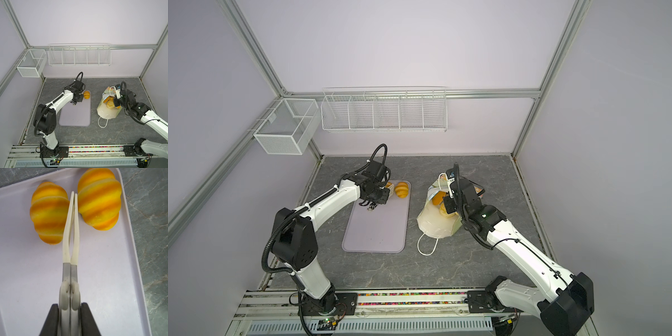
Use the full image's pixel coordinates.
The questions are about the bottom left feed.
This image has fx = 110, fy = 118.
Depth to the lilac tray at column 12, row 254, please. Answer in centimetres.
18.2 cm.
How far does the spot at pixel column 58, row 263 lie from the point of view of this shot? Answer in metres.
0.192 m.
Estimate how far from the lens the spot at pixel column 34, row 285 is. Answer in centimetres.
19.1 cm.
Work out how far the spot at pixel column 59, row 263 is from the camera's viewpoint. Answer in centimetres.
19.2 cm.
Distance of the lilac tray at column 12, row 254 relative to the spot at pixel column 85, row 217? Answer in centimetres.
14.7 cm.
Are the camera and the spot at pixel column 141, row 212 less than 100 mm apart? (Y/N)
N.
